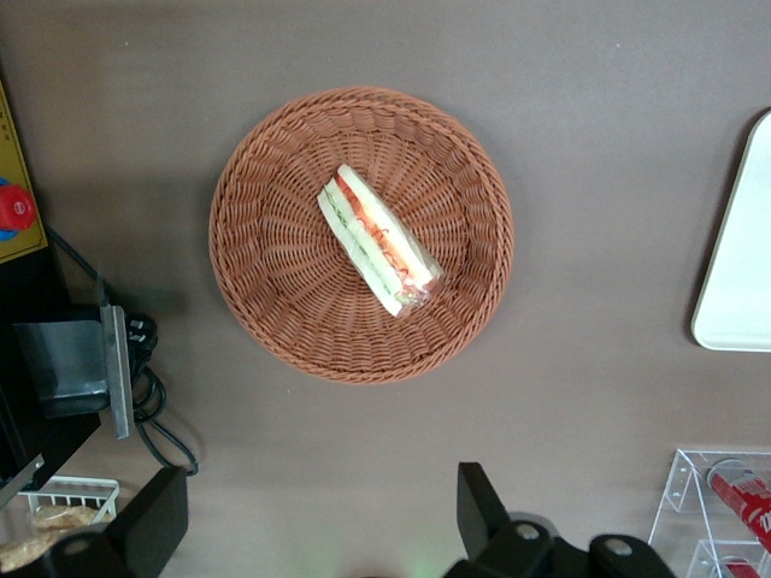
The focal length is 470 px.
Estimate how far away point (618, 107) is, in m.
0.457
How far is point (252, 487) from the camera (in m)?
0.625
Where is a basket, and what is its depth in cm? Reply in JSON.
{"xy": [259, 290], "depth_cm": 49.4}
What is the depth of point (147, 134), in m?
0.465
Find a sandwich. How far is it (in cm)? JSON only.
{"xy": [375, 240], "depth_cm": 40.6}
